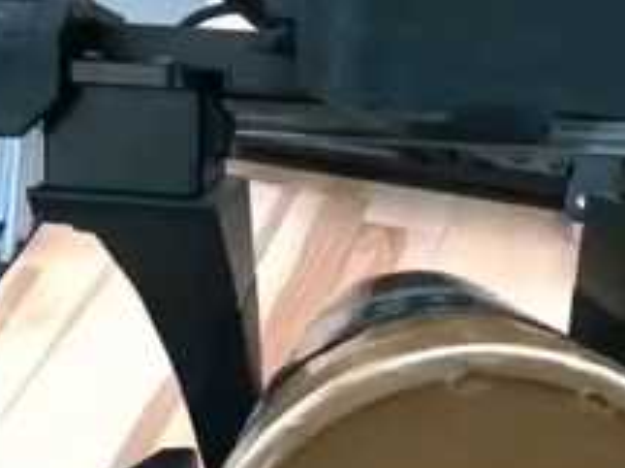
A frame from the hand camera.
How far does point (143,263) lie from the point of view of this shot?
Approximately 5.9 inches
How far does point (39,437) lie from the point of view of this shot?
Approximately 18.3 inches
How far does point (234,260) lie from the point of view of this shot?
Approximately 6.1 inches
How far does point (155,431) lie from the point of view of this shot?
Approximately 17.9 inches
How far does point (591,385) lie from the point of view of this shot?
Approximately 3.3 inches
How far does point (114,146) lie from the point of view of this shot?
Approximately 5.7 inches
